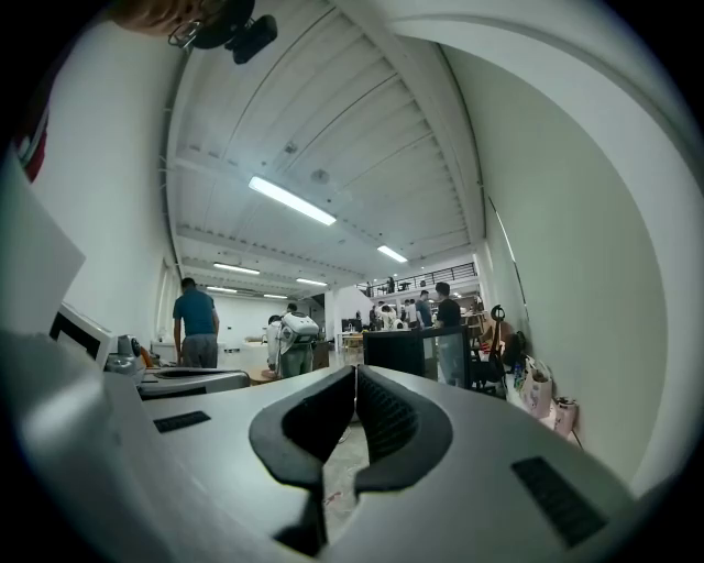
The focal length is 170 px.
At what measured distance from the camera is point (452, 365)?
85.3 cm

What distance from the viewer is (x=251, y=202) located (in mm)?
2250

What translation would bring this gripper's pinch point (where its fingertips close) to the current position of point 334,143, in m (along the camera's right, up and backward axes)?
(-0.216, 1.577, -1.434)

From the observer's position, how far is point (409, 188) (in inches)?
89.95

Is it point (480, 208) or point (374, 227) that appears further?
point (374, 227)

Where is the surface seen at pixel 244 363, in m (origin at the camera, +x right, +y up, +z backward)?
(-3.782, -2.918, -4.682)

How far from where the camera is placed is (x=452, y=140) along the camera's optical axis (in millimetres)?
1214

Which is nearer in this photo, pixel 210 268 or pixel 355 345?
pixel 210 268

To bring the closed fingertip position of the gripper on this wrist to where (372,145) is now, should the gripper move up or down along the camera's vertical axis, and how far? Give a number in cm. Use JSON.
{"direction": "up", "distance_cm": 159.8}

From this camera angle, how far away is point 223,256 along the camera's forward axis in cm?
383.2

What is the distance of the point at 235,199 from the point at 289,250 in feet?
6.453

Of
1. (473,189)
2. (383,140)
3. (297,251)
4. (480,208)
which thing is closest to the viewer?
(383,140)

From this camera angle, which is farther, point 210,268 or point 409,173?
point 210,268

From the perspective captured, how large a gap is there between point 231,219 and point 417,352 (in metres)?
3.454

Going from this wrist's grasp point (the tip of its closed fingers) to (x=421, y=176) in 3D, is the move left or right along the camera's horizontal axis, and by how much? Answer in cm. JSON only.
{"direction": "right", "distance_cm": 97.2}

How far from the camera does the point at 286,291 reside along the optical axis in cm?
632.7

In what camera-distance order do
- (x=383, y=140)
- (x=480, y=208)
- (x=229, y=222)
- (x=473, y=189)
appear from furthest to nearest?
(x=229, y=222) → (x=480, y=208) → (x=473, y=189) → (x=383, y=140)

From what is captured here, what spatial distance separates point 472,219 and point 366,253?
2740mm

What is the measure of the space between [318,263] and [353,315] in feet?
8.009

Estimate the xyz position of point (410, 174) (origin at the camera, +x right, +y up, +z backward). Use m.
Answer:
(0.787, 1.469, -2.021)

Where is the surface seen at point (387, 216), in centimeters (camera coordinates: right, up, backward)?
(62.4, 118.8, -297.1)

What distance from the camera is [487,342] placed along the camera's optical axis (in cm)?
267.3

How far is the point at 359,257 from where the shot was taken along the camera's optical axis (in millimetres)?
4793

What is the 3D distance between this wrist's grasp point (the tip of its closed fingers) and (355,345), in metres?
6.142

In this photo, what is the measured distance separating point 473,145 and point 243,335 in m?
8.244

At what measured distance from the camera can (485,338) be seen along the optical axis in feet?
9.001

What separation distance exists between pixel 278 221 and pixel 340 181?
1.453m
